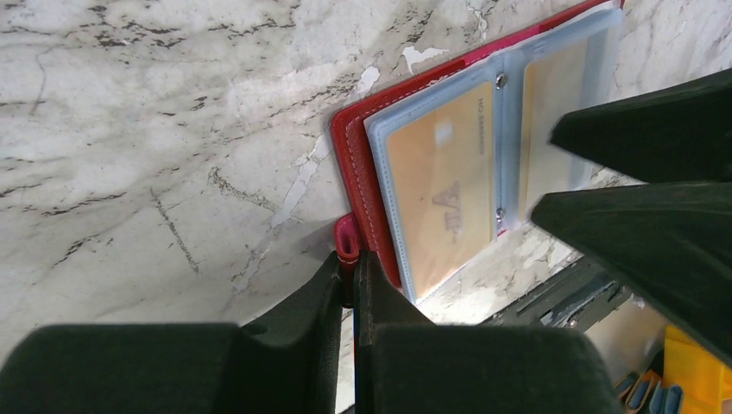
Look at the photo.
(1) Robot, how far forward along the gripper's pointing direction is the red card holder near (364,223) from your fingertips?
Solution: 0.7 centimetres forward.
